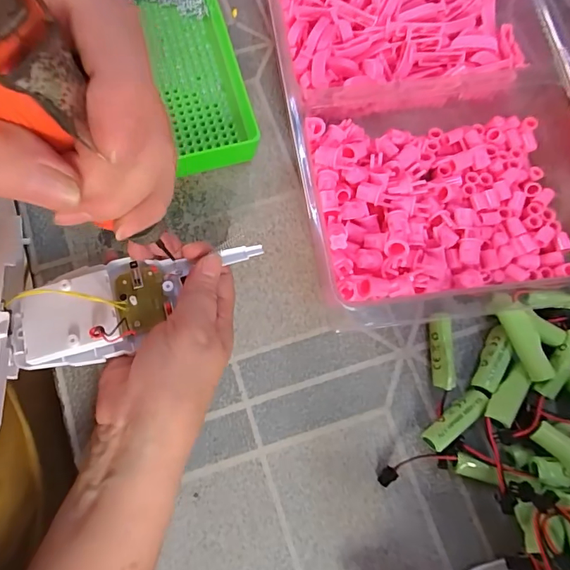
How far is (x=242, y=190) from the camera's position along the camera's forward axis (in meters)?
0.332

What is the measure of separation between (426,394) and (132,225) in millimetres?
245

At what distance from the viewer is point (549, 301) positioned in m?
0.333

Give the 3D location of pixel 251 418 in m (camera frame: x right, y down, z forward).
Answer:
(-0.025, 0.091, 0.298)

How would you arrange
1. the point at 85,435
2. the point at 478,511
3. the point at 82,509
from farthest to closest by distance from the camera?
the point at 478,511
the point at 85,435
the point at 82,509

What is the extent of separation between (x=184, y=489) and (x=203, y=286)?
136 mm

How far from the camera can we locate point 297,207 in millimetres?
335

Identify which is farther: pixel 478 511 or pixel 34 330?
pixel 478 511

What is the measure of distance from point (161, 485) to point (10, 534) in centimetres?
13.5

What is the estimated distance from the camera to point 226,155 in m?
0.305

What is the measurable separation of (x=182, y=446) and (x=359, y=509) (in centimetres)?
13.6

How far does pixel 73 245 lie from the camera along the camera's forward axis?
0.302 meters

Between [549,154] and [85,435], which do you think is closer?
[85,435]

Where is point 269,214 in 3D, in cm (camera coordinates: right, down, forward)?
(-1.5, -5.5, 33.2)

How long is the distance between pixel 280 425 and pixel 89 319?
14.6 cm

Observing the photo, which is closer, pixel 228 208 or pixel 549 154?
pixel 228 208

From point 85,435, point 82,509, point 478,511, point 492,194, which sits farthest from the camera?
point 492,194

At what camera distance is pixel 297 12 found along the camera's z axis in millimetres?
327

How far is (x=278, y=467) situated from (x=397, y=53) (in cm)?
32.5

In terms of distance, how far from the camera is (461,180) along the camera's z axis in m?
0.345

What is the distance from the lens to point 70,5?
103 mm

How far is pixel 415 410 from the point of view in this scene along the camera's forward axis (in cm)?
31.6

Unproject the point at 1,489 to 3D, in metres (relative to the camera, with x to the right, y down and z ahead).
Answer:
(-0.189, 0.135, 0.265)
